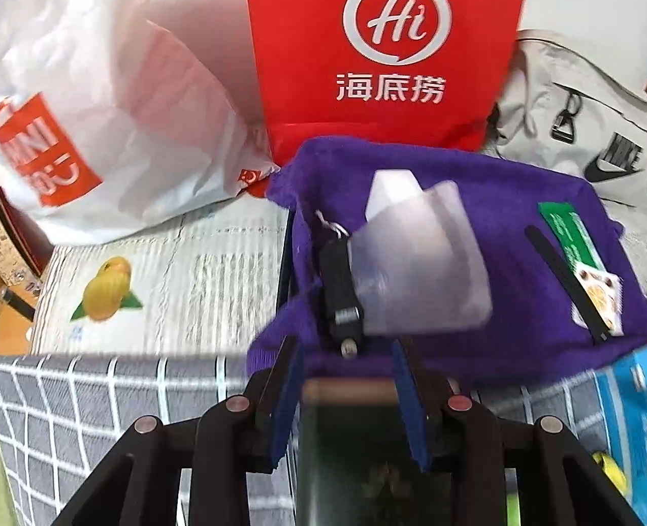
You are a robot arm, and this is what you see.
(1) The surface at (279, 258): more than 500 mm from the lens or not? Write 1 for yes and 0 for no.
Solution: 0
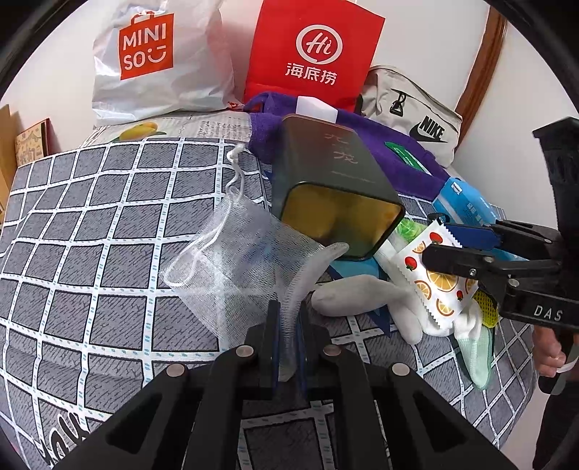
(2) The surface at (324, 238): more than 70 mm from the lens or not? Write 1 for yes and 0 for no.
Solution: 1
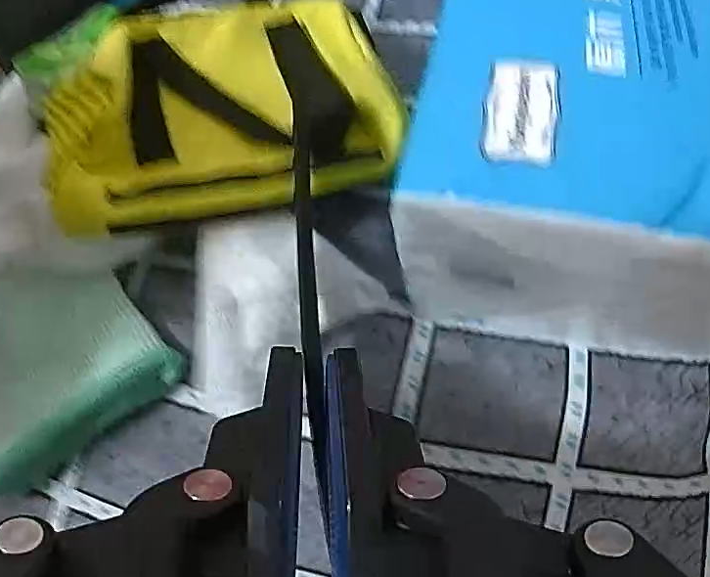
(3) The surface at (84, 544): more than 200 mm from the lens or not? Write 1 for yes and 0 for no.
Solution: 0
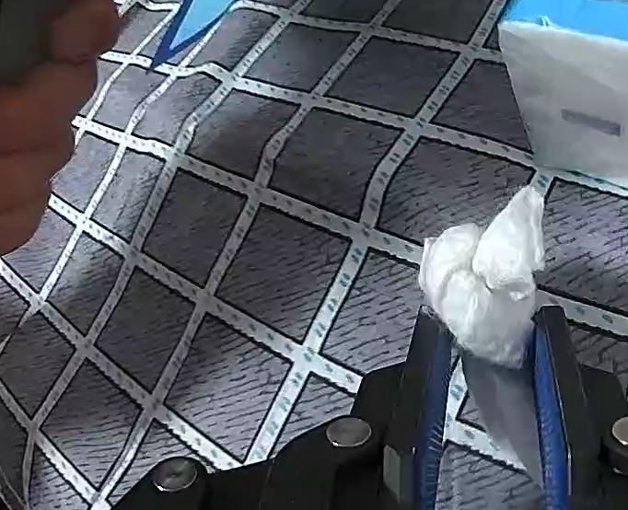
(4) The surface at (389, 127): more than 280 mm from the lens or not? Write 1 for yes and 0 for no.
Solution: 0
